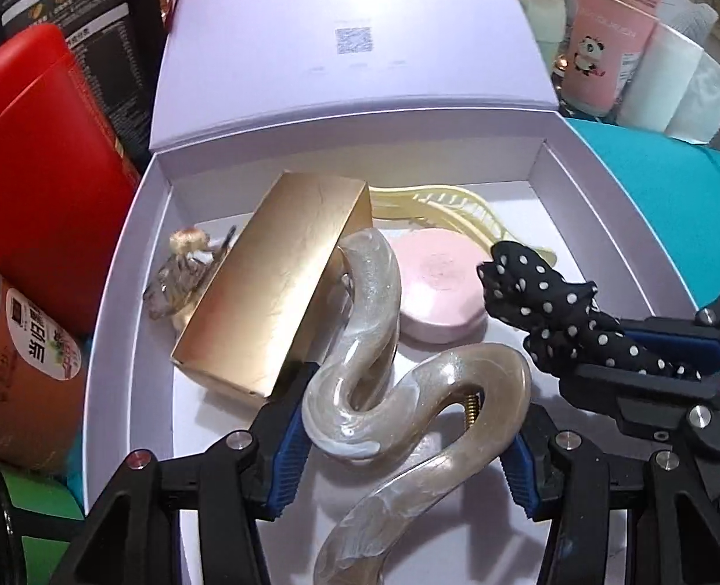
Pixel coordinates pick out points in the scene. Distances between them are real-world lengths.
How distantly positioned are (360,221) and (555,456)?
0.387ft

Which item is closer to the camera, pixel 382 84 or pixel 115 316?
pixel 115 316

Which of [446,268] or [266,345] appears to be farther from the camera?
[446,268]

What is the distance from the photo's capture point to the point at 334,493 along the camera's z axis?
122mm

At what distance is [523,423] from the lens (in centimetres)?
8.1

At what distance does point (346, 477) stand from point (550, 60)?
335mm

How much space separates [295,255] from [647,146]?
31.8 centimetres

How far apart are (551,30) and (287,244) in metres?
0.264

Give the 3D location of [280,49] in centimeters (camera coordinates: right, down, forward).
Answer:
(-4.5, -12.4, 15.0)

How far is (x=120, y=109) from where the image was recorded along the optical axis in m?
0.177

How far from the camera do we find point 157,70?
0.184 metres

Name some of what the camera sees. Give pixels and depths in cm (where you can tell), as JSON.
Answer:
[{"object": "pink round compact", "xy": [442, 286], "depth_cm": 14.1}, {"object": "gold box", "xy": [280, 281], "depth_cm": 12.6}, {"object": "box lid", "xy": [343, 13], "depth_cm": 15.1}, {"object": "red tin", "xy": [24, 158]}, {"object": "open white box", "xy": [129, 258], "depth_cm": 12.6}, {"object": "black polka-dot scrunchie", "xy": [553, 305], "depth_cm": 9.6}]

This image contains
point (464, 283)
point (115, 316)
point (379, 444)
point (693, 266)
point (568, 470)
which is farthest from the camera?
point (693, 266)

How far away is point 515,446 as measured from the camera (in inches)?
3.07

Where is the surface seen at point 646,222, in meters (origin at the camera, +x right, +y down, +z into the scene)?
(0.123, -0.030, 0.115)

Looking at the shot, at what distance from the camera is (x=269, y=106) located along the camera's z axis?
0.493ft

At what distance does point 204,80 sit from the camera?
0.149m

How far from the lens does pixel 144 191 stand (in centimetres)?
14.0
